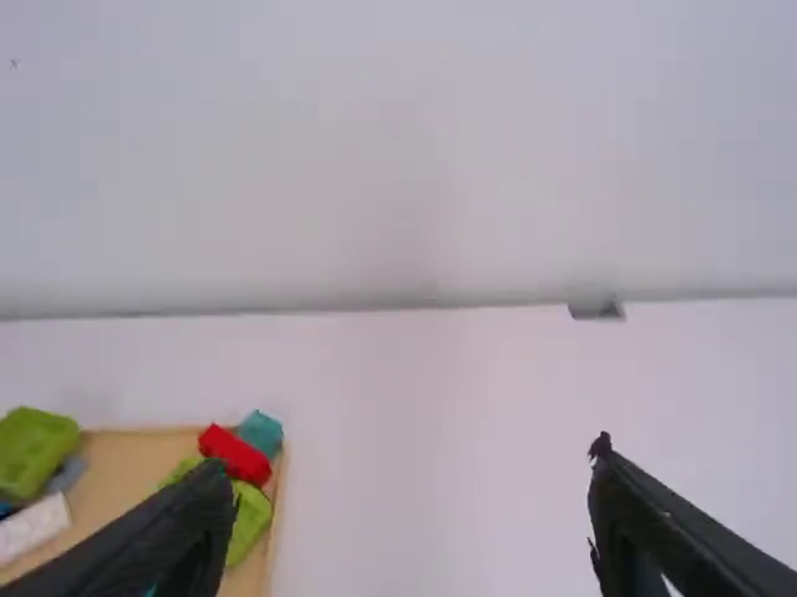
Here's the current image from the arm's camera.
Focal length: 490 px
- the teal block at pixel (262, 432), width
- The width of the teal block at pixel (262, 432) is 4.0 cm.
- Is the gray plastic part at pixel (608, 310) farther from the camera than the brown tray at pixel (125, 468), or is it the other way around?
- Measured from the camera, the farther of the gray plastic part at pixel (608, 310) and the brown tray at pixel (125, 468) is the gray plastic part.
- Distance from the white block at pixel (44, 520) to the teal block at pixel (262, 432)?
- The distance separating the teal block at pixel (262, 432) and the white block at pixel (44, 520) is roughly 17.8 cm.
